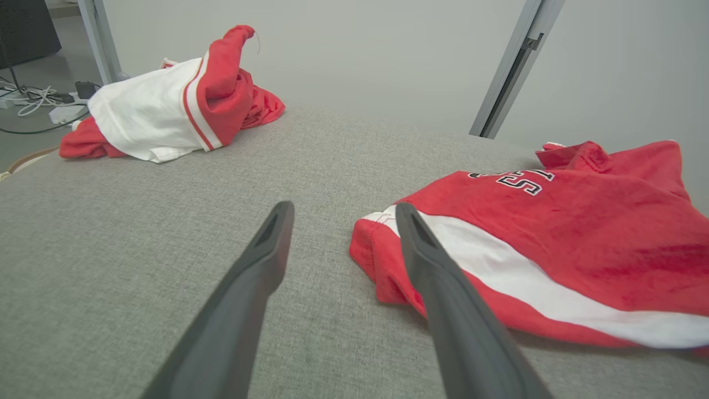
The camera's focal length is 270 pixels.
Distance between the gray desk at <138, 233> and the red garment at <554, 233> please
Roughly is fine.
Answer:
~11 inches.
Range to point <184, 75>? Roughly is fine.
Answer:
~10 inches.
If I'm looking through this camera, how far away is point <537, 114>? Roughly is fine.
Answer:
~26 inches.
